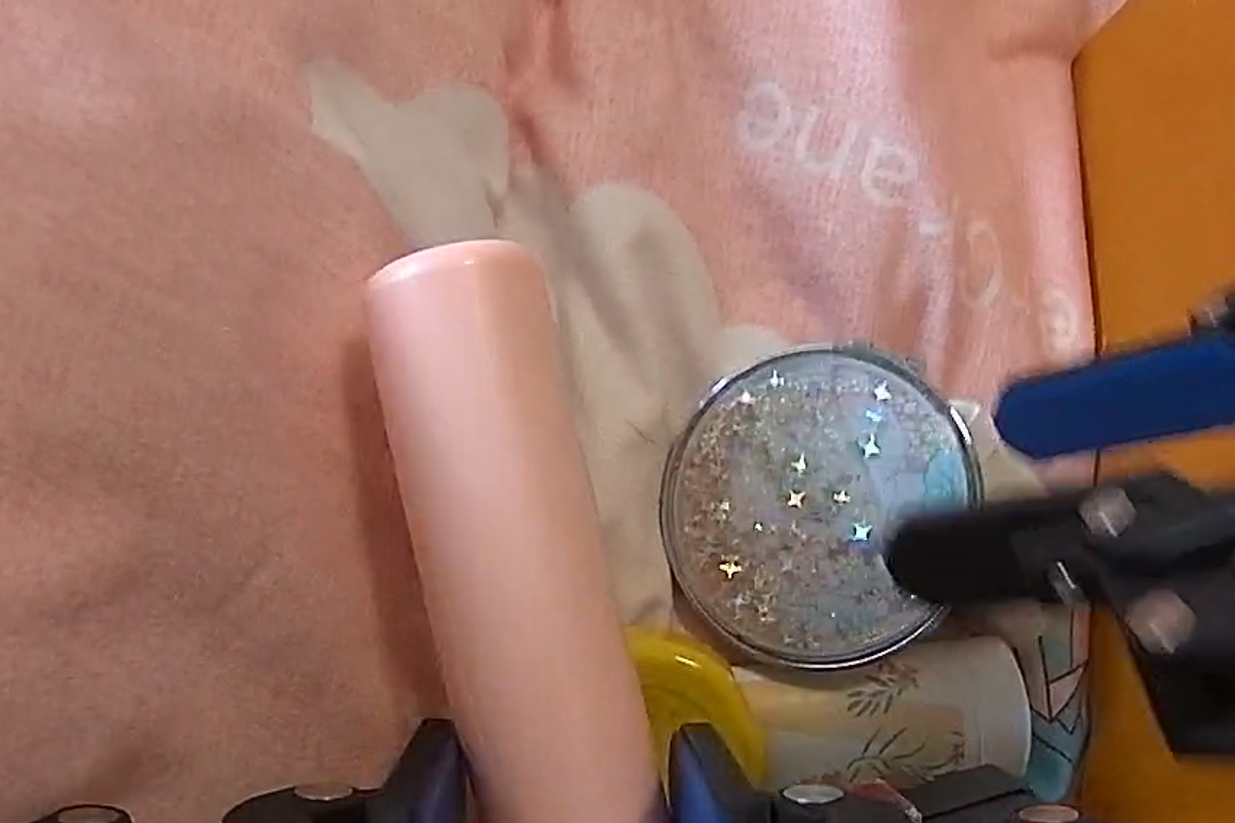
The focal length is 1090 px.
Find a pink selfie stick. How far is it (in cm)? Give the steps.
Location: (460, 322)
Opposite edges: (441, 674), (622, 632)
Size in pixels = √((622 − 441)² + (674 − 632)²) = 186 px
Actual size ≈ 2.4 cm
Depth = focal length × actual size / size in pixels = 1090 × 2.4 / 186 = 14.1 cm
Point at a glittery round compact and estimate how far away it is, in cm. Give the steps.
Location: (798, 460)
Opposite edges: (764, 664), (864, 349)
Size in pixels = √((864 − 764)² + (664 − 349)²) = 330 px
Actual size ≈ 7.4 cm
Depth = focal length × actual size / size in pixels = 1090 × 7.4 / 330 = 24.4 cm
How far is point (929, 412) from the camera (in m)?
0.231
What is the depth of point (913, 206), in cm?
25.9
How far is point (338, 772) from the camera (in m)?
0.148
